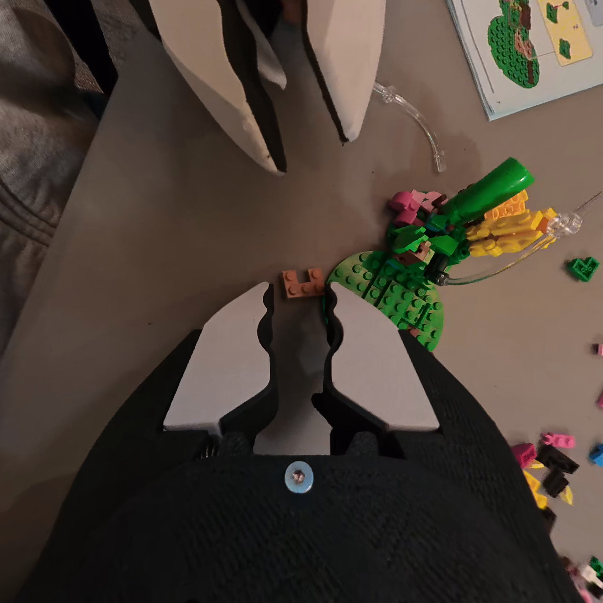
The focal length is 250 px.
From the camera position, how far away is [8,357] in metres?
0.130

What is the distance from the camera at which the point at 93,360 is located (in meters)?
0.135

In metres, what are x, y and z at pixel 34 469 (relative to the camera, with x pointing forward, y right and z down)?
(0.130, -0.138, 0.087)

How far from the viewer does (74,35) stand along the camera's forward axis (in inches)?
11.63

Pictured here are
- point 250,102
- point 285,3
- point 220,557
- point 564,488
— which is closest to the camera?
point 220,557

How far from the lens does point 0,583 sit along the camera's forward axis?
12.7cm

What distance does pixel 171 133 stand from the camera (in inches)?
5.63

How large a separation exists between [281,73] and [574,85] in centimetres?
21.7

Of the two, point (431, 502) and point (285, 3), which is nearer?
point (431, 502)

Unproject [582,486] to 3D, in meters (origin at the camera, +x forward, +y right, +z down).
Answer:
(0.174, 0.194, 0.128)

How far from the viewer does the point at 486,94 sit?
0.169 meters

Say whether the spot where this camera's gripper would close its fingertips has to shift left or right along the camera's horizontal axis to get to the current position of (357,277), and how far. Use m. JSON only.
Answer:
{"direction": "right", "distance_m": 0.034}

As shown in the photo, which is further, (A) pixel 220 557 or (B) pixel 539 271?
(B) pixel 539 271

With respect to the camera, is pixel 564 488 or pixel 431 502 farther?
pixel 564 488

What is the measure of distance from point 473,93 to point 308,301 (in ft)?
0.586

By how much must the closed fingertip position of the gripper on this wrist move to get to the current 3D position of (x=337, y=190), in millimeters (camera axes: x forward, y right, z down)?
(11, 23, -60)

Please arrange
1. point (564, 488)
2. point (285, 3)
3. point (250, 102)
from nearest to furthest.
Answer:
point (250, 102) < point (285, 3) < point (564, 488)

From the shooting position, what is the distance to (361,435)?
2.36 inches

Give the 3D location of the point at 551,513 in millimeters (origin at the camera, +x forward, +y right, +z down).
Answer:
(167, 164, 139)

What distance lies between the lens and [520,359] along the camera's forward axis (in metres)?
0.170

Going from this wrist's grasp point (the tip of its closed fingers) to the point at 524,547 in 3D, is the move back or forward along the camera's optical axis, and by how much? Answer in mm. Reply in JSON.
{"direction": "back", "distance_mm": 101}

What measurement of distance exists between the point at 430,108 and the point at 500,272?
117 millimetres

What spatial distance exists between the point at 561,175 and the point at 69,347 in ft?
1.074

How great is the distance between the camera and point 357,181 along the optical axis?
157 mm

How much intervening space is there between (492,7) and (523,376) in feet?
0.816

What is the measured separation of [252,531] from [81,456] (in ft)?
0.483

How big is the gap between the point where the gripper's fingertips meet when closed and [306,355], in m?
0.041
